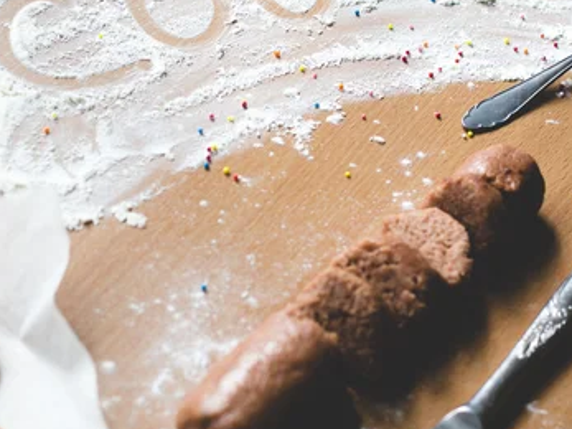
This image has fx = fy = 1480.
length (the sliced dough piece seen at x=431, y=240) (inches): 1.7
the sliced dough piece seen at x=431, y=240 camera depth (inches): 26.0
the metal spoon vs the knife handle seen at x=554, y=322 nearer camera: knife handle
